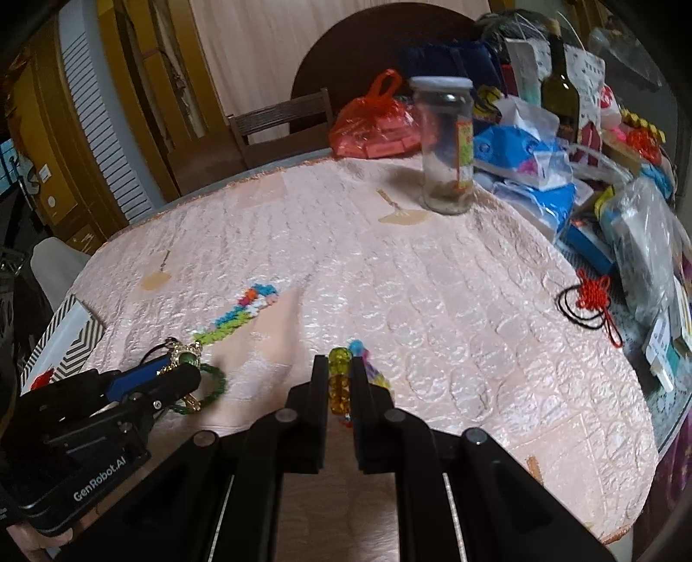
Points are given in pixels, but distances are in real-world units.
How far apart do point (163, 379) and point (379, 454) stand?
12.6 cm

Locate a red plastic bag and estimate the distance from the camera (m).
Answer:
(376, 121), 0.435 m

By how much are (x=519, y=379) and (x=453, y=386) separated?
0.171ft

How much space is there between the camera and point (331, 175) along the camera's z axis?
18.46 inches

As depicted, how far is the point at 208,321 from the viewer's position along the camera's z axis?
0.264 meters

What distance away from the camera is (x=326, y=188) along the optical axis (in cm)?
43.2

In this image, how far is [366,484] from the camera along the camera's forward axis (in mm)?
135

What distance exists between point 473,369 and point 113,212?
155.2cm

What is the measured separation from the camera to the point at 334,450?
6.11 inches

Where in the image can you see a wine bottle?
(558, 91)

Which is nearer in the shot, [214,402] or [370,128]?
[214,402]

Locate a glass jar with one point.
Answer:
(445, 147)

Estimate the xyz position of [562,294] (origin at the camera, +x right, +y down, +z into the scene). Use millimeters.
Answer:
(218, -2, 183)

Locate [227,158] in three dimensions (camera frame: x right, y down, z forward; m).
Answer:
(-0.443, -0.570, 0.930)

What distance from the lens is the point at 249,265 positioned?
12.50 inches

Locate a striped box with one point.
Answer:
(60, 346)

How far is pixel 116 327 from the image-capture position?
297 millimetres

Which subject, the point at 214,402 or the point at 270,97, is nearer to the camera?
the point at 214,402

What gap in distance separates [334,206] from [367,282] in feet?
0.565

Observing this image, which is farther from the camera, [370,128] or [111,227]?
[111,227]

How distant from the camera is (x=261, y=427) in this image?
0.068m
